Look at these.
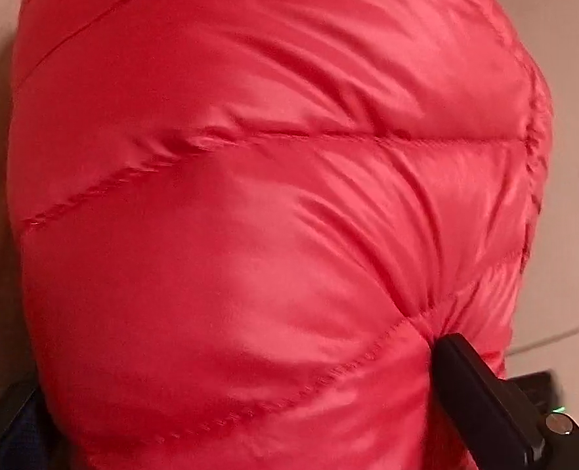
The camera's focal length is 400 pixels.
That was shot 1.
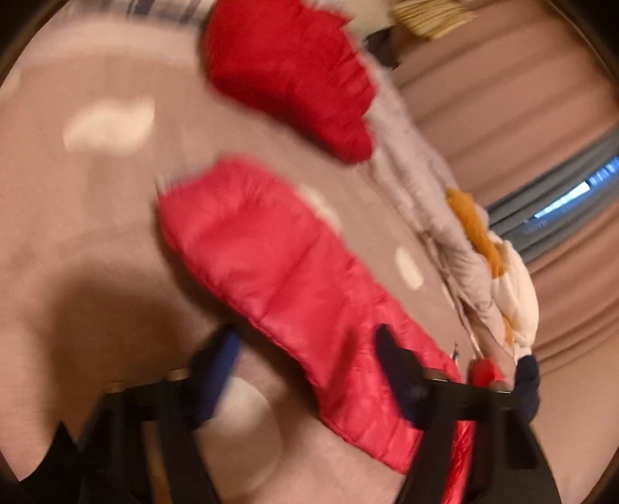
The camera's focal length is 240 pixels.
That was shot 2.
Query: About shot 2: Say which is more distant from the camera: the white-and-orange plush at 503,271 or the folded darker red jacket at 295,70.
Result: The white-and-orange plush.
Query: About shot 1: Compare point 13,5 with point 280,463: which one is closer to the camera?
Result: Point 280,463.
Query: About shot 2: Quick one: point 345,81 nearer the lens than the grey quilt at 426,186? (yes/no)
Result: Yes.
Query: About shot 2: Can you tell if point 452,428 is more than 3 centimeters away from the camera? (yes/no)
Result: Yes.
